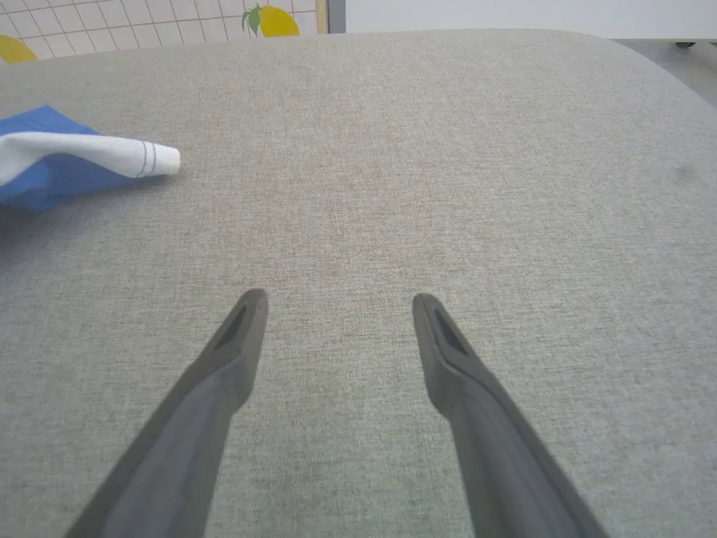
Prompt: The spot at pixel (172, 88) is how far from the camera?
A. 38.3cm
B. 54.5cm
C. 26.8cm
Response: C.

Prompt: So how far away from us is the spot at pixel (187, 201) in this picture?
A. 9.4cm
B. 19.1cm
Response: B.

Prompt: nearer the camera? the spot at pixel (50, 255) or the spot at pixel (380, 506)
A. the spot at pixel (380, 506)
B. the spot at pixel (50, 255)
Response: A.

Prompt: What's the spatial distance between the spot at pixel (172, 418) and the spot at pixel (50, 255)?
A. 33.3cm
B. 16.3cm
Response: B.

Prompt: distance camera the spot at pixel (421, 104)
A. 7.7cm
B. 4.2cm
C. 14.0cm
D. 25.8cm
Response: D.

Prompt: how far the spot at pixel (172, 88) from the spot at pixel (380, 506)
A. 8.4cm
B. 30.2cm
C. 57.4cm
D. 15.9cm
Response: B.

Prompt: Which is farther out, the spot at pixel (172, 418) or the spot at pixel (238, 63)?
A. the spot at pixel (172, 418)
B. the spot at pixel (238, 63)
Response: B.

